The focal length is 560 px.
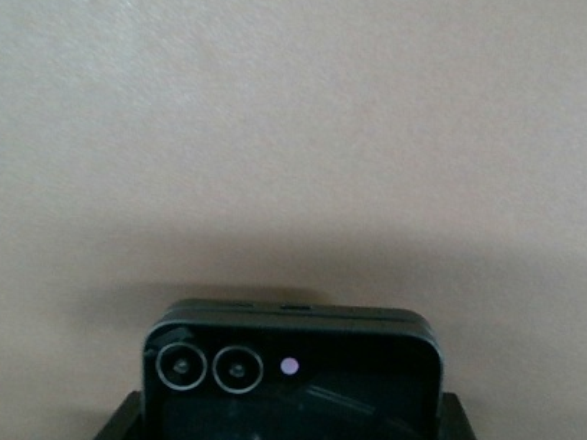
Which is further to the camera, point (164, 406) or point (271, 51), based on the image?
point (271, 51)

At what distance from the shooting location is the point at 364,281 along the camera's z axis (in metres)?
0.163

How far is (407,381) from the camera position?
0.128 meters

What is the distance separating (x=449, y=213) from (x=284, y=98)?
0.191 feet

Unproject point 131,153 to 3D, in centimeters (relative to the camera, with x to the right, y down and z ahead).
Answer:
(-4.4, -1.8, 15.5)

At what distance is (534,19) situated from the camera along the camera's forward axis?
0.503ft

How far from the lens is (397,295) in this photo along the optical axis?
0.164m

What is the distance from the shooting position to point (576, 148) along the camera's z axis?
159 mm

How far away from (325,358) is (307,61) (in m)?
0.080

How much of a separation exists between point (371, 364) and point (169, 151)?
79 mm

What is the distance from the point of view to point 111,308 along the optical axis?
16.1cm

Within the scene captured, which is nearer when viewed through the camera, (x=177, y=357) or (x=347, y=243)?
(x=177, y=357)

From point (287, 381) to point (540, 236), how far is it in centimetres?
8.8

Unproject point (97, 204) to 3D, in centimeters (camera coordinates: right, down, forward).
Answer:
(-5.4, -0.4, 15.7)

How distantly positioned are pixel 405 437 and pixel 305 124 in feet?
0.278

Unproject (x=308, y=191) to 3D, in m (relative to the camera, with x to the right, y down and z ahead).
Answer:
(0.004, -0.008, 0.159)

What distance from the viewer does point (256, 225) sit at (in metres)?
0.159

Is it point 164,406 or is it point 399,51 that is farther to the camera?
point 399,51

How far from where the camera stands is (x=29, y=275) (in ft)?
0.524

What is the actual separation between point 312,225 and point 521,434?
0.308 ft

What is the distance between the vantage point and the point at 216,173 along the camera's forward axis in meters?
0.157
